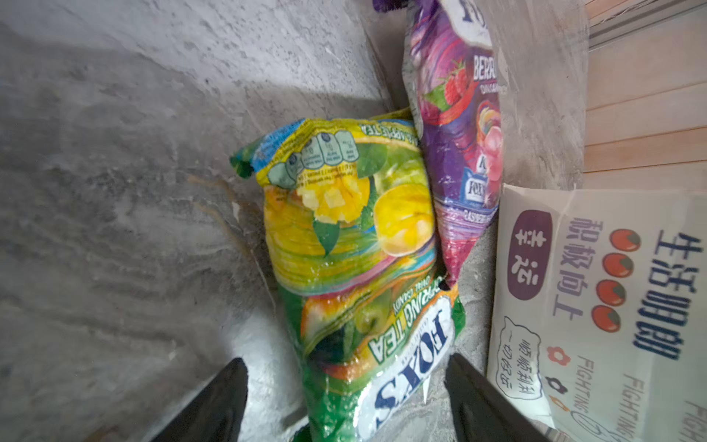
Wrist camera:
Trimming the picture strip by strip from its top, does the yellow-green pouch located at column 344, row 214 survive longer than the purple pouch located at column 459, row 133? yes
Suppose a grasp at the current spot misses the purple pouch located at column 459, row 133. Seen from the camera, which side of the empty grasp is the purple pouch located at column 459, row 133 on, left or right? right
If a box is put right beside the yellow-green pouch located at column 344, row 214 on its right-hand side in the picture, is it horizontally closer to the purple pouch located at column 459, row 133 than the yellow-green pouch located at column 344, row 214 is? yes
